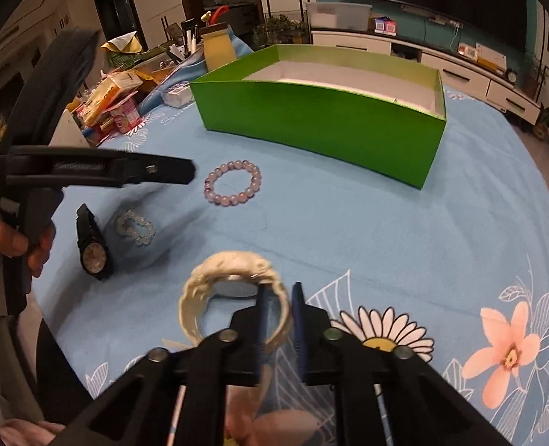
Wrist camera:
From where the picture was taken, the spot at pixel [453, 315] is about 11.1 centimetres away.
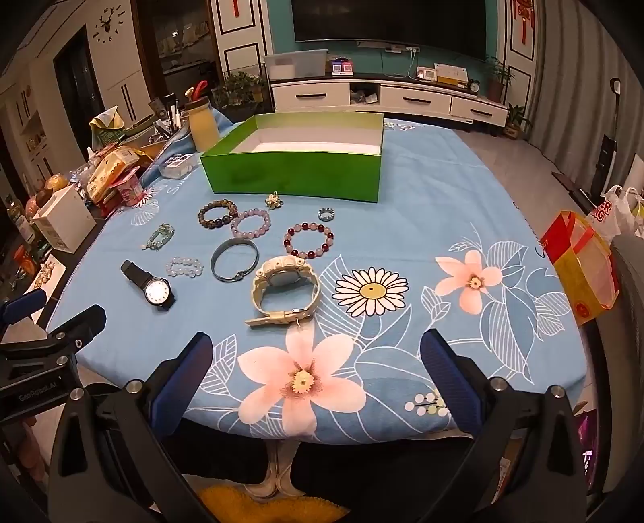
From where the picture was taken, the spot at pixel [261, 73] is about 165.3 centimetres away.
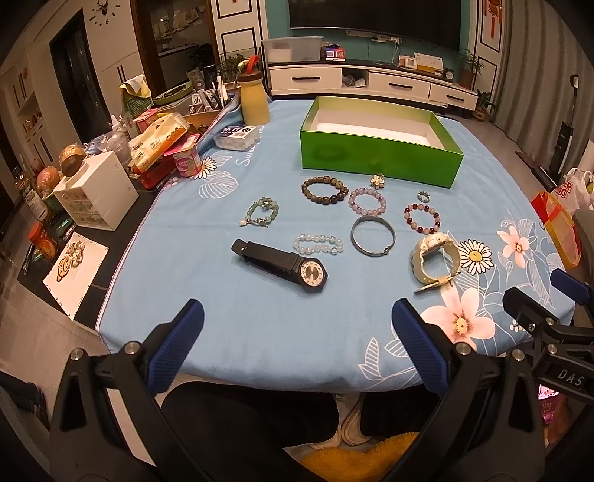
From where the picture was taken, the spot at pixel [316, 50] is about 139.5 centimetres away.
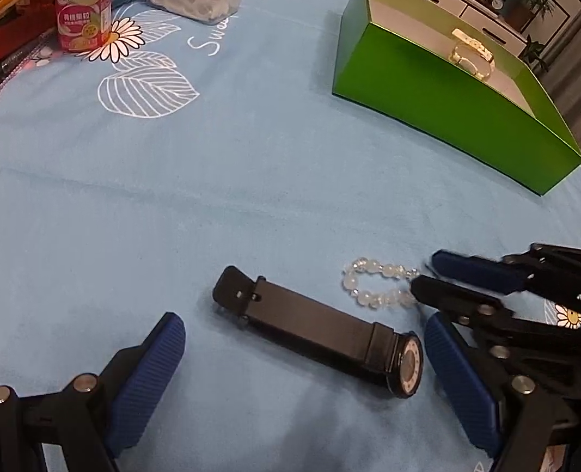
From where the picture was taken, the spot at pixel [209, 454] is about 11.8 centimetres away.
